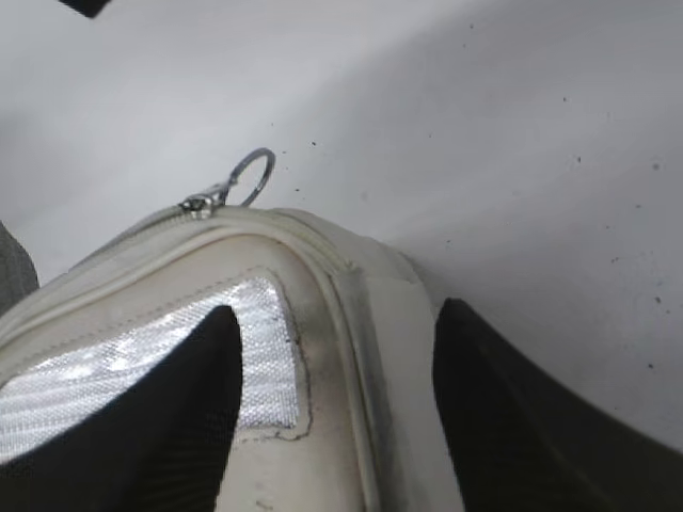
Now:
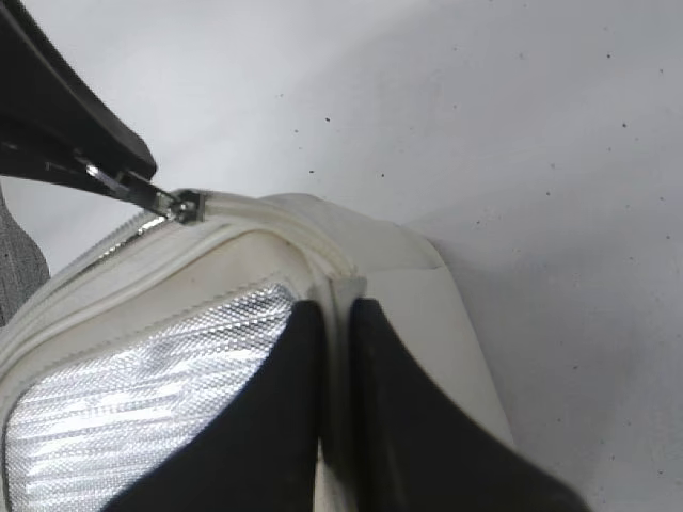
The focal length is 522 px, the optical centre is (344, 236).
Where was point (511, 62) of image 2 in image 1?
[481, 98]
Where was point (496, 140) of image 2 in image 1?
[466, 167]
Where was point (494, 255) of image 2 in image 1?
[462, 271]
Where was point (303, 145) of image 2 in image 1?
[290, 165]
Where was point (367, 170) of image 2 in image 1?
[349, 190]
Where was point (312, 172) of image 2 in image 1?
[297, 190]
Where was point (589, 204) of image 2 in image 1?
[547, 227]
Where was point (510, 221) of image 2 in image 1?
[477, 241]
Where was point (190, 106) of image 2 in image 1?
[183, 124]
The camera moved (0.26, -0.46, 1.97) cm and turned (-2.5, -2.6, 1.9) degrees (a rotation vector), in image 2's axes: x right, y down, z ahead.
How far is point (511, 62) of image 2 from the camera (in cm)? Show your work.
In image 1: (481, 98)
Lens distortion: small
Without the rotation = (481, 98) rotated by (2.5, 2.6, -1.9) degrees = (503, 66)
Parallax in x = 503 - 511 = -8 px, too small to triangulate
Depth ≈ 23.5 cm
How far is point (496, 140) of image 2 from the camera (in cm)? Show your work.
In image 1: (466, 167)
Lens distortion: small
Without the rotation = (466, 167) rotated by (2.5, 2.6, -1.9) degrees = (489, 138)
Parallax in x = 489 - 496 = -7 px, too small to triangulate
Depth ≈ 23.6 cm
